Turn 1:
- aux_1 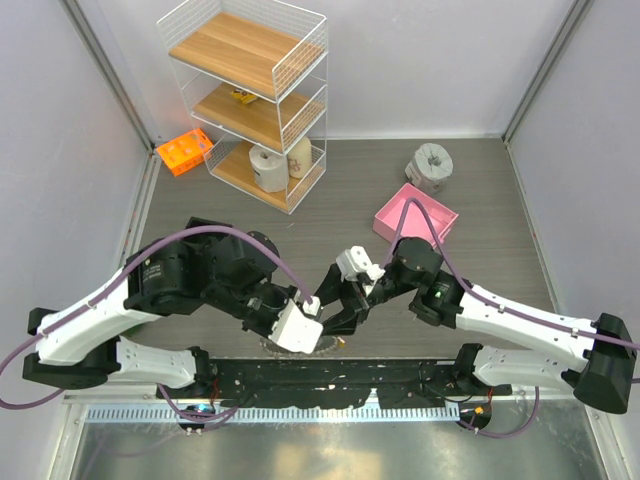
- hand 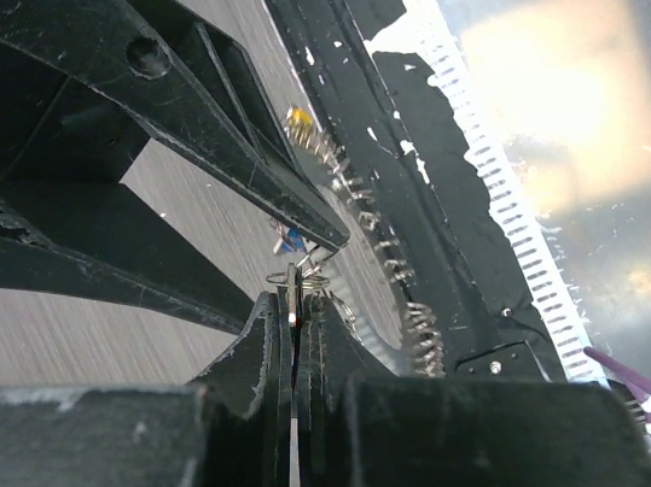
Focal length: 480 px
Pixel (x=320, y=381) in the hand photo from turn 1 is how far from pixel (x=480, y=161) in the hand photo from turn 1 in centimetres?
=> 38.3 cm.
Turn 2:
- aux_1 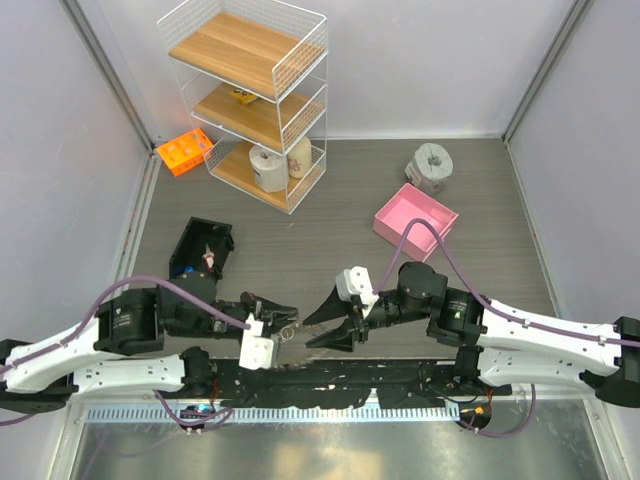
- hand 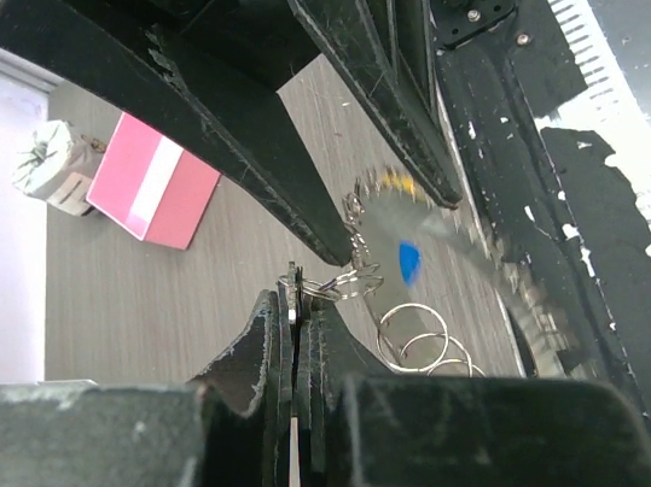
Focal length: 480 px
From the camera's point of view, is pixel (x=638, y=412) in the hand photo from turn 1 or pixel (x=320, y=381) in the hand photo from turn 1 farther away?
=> Pixel (x=638, y=412) in the hand photo from turn 1.
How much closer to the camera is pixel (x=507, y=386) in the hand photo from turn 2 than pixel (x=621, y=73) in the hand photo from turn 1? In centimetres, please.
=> 35.8 cm.
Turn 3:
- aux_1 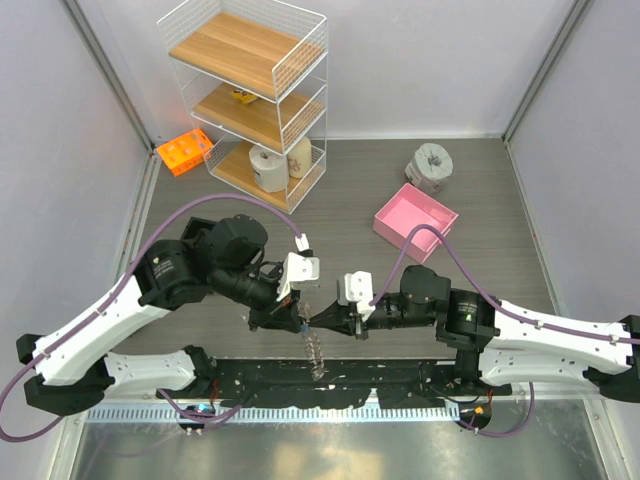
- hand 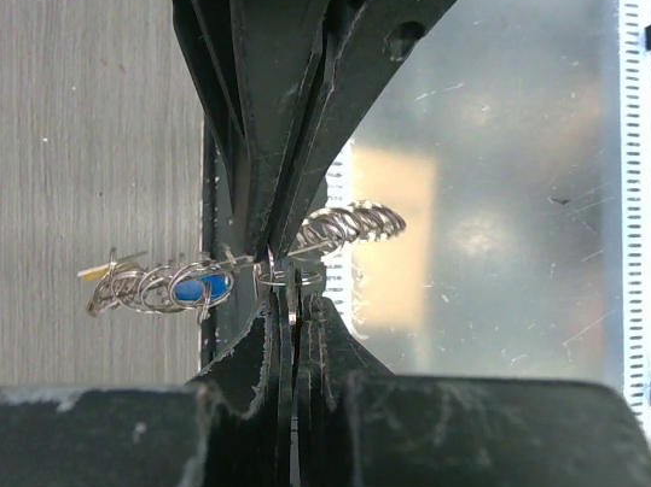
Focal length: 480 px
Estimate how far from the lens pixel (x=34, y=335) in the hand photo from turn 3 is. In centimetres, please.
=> 37.2 cm.
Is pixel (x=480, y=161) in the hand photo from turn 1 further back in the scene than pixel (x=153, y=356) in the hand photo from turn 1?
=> No.
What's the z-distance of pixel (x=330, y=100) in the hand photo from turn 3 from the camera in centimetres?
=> 10.7 cm.
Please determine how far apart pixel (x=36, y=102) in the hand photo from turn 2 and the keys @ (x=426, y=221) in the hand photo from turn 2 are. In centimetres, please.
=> 84.2 cm.
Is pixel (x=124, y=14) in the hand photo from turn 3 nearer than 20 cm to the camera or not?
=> No.
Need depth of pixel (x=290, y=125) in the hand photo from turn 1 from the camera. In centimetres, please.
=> 45.5 cm.
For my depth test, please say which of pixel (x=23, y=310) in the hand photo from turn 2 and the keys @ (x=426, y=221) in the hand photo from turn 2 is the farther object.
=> Pixel (x=23, y=310) in the hand photo from turn 2.
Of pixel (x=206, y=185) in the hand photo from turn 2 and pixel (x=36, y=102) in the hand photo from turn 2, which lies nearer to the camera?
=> Pixel (x=206, y=185) in the hand photo from turn 2.
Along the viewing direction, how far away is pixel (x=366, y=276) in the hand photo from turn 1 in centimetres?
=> 45.9 cm.
